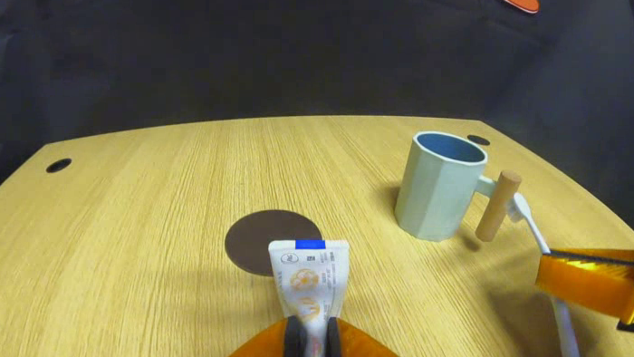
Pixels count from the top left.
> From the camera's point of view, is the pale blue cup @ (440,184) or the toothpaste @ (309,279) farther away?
The farther one is the pale blue cup.
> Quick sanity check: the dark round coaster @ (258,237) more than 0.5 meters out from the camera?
no
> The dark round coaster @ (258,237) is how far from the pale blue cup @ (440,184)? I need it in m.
About 0.167 meters.
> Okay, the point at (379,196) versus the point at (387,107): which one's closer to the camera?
Looks like the point at (379,196).
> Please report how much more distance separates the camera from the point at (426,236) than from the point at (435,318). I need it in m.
Looks like 0.076 meters.
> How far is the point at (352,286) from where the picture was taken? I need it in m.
The depth is 0.207 meters.
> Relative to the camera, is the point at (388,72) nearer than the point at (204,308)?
no
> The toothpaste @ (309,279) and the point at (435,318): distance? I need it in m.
Roughly 0.116 meters in a straight line.
